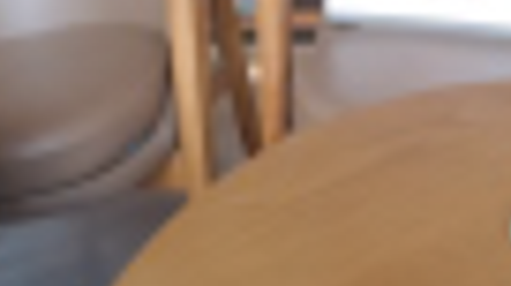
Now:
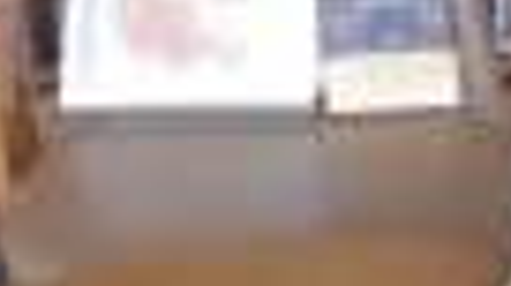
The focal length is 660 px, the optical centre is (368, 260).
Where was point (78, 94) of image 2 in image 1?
[341, 3]
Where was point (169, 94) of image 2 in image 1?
[419, 12]
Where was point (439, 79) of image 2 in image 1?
out of view
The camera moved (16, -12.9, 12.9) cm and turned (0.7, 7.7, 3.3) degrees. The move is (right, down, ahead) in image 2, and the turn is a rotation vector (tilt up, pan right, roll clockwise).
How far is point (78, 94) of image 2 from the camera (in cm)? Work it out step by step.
In image 1: (341, 3)
Lens distortion: too large to triangulate
Depth ≈ 67.7 cm
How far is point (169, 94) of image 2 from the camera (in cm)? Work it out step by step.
In image 1: (419, 12)
Lens distortion: too large to triangulate
Depth ≈ 70.2 cm
